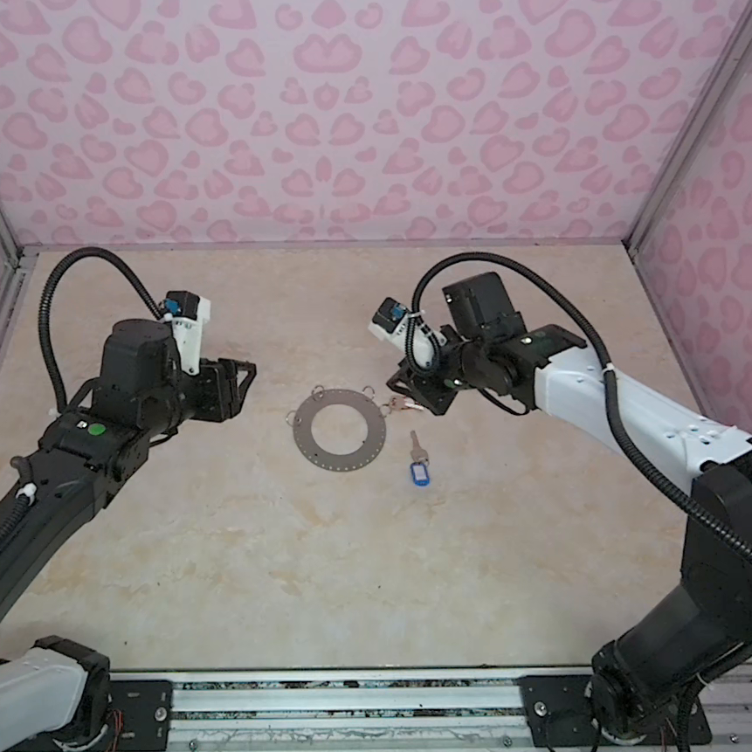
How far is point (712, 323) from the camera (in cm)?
106.4
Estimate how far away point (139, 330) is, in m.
0.641
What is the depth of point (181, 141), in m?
1.083
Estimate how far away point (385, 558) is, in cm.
86.3
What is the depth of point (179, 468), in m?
0.953
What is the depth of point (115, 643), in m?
0.807
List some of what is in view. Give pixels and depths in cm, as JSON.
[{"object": "key with blue tag", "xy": [420, 476], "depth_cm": 92.9}, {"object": "aluminium base rail", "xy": [396, 733], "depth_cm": 73.7}]
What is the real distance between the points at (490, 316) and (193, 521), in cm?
49.4
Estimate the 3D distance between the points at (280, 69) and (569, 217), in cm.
61.0
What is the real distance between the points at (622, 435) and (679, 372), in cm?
70.4
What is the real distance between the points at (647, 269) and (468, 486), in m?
0.616
